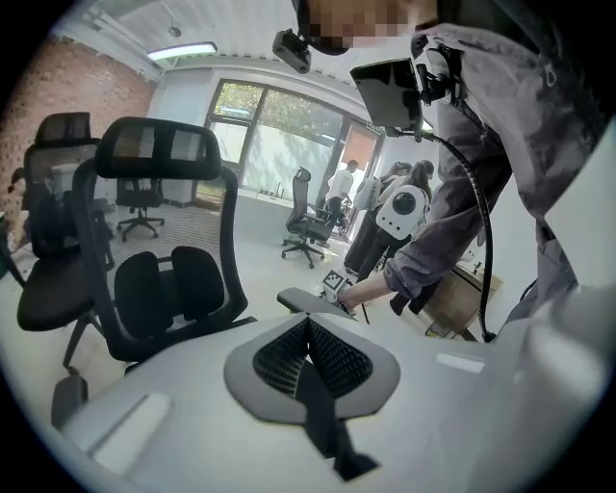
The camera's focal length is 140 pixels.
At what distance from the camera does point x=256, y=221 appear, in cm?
213.5 centimeters

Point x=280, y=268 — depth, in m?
1.635 meters

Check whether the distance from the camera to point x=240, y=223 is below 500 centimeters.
yes

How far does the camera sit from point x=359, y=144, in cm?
258.6 centimeters

